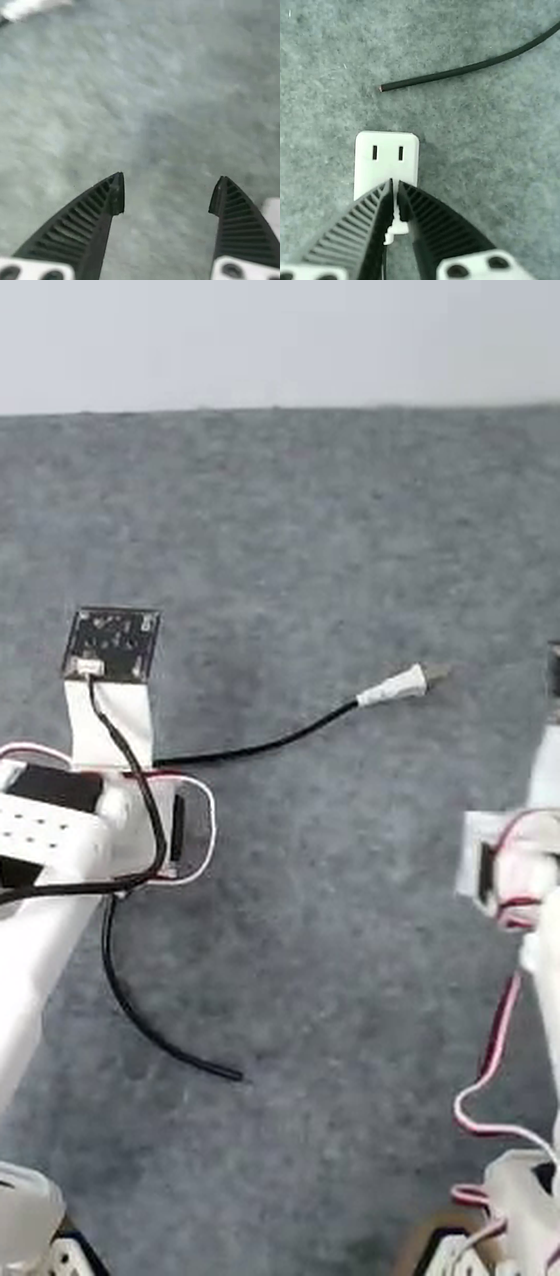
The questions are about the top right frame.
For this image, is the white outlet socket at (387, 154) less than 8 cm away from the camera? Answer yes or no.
No
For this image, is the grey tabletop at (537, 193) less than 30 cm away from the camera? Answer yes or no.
Yes
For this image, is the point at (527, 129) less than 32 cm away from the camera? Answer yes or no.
Yes
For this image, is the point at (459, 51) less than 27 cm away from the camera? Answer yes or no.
Yes
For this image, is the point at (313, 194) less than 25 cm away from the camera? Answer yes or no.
Yes
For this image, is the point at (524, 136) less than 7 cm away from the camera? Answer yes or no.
No
